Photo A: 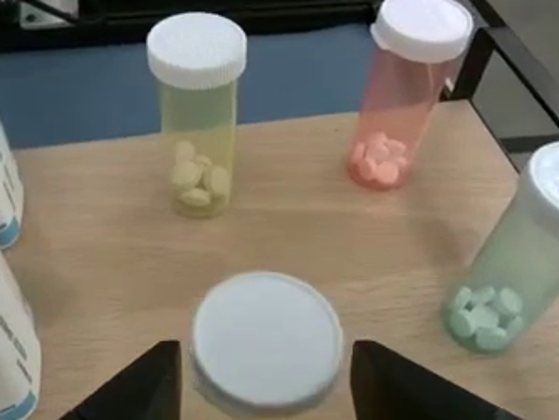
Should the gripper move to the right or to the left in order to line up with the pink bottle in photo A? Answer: right
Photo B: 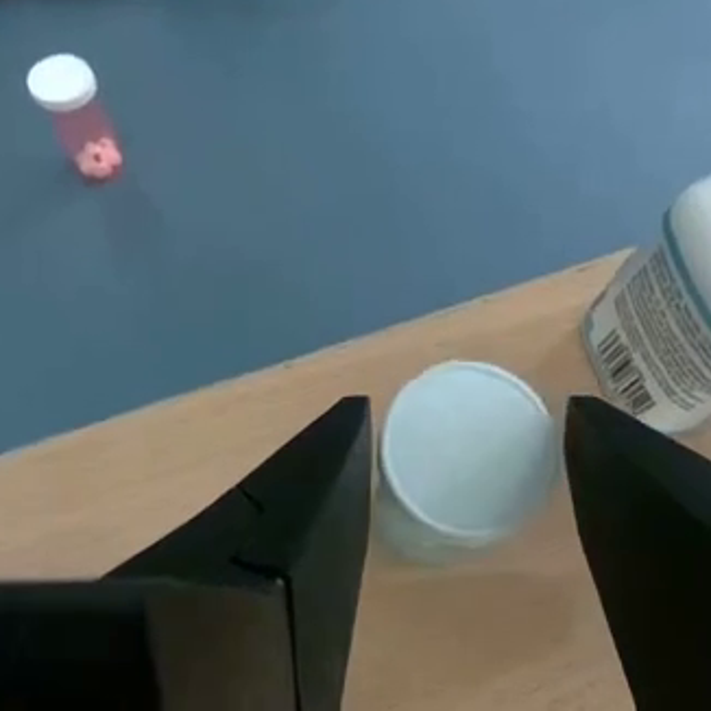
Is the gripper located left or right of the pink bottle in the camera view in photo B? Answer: right
